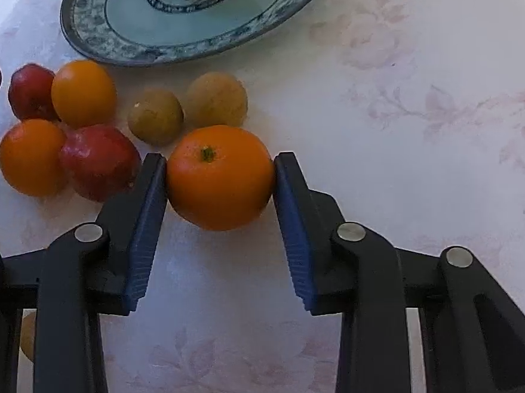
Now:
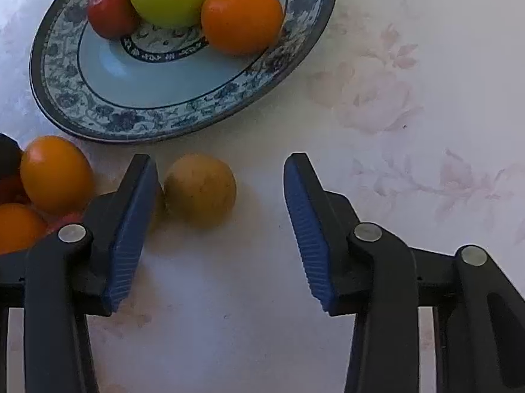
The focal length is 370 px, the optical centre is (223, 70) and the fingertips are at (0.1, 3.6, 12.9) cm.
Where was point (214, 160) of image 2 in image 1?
[228, 77]
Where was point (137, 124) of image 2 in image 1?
[160, 57]
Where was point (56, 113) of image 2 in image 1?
[85, 48]
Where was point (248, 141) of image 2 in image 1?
[259, 72]
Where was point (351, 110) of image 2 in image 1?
[348, 50]
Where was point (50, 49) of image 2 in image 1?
[79, 2]
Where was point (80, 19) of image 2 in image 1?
out of view
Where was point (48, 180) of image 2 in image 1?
[76, 97]
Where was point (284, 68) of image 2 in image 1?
[290, 13]
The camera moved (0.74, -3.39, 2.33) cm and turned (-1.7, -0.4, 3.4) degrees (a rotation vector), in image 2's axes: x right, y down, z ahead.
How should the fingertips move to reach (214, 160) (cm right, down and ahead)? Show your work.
Same point in image 1: (228, 77)
Lens distortion: small
Without the rotation = (228, 77) rotated by (1.7, 0.4, -3.4) degrees = (231, 66)
Parallax in y = 66 − 160 = -94 px
Pixels from centre = 66 − 70 = -4 px
Depth = (focal length × move down − pixels from centre × move ahead) ÷ parallax = (370 × (-3.39) − (-4) × 2.33) ÷ (-94) = (-1254.3 − (-9.32)) ÷ (-94) = -1244.98 ÷ (-94) = 13.2 cm
Right of the camera = (x − centre x) × depth ÷ focal length = (214 − 223) × 13.2 ÷ 370 = -0.3 cm
Down from the camera = (y − centre y) × depth ÷ focal length = (160 − 70) × 13.2 ÷ 370 = 3.2 cm
Offset = (right, down, depth) − fingertips = (-0.3, 3.2, 13.2) − (0.1, 3.6, 12.9) = (-0.4, -0.4, 0.3) cm
Between the fingers? yes
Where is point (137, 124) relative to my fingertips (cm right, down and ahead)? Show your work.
Same point in image 1: (160, 57)
Lens distortion: small
Without the rotation = (160, 57) rotated by (1.7, 0.4, -3.4) degrees = (162, 50)
Parallax in y = 50 − 124 = -74 px
Pixels from centre = 50 − 70 = -20 px
Depth = (focal length × move down − pixels from centre × move ahead) ÷ parallax = (370 × (-3.39) − (-20) × 2.33) ÷ (-74) = (-1254.3 − (-46.6)) ÷ (-74) = -1207.7 ÷ (-74) = 16.3 cm
Right of the camera = (x − centre x) × depth ÷ focal length = (137 − 223) × 16.3 ÷ 370 = -3.8 cm
Down from the camera = (y − centre y) × depth ÷ focal length = (124 − 70) × 16.3 ÷ 370 = 2.4 cm
Offset = (right, down, depth) − fingertips = (-3.8, 2.4, 16.3) − (0.1, 3.6, 12.9) = (-3.9, -1.2, 3.4) cm
Between the fingers? no
